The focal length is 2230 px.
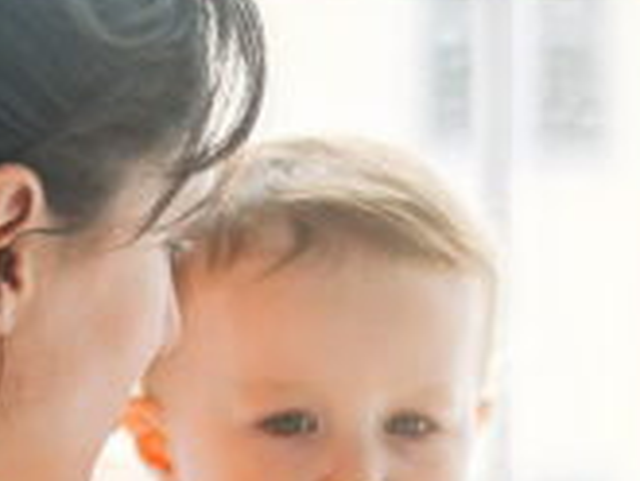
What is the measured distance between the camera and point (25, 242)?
0.79m

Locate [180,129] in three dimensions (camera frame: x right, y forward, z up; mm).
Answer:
(-51, 816, 40)

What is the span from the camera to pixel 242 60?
0.85m

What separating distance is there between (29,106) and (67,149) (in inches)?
0.9

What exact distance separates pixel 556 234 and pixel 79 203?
0.44 metres

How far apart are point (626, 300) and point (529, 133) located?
103 millimetres

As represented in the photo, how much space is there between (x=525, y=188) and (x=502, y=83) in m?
0.06

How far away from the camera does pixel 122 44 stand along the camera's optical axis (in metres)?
0.79

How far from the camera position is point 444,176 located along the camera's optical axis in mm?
1133

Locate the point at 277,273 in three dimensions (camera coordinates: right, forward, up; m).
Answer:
(-0.02, 1.09, -0.02)

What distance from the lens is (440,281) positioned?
1091 millimetres

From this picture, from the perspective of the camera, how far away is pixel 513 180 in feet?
3.88

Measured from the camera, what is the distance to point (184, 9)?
81 centimetres

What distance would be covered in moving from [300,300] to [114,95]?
12.5 inches

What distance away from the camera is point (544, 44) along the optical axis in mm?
1171

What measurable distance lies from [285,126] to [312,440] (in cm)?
19

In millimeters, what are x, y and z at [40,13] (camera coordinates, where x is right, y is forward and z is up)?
(-95, 764, 77)

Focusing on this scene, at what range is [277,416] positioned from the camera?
43.1 inches
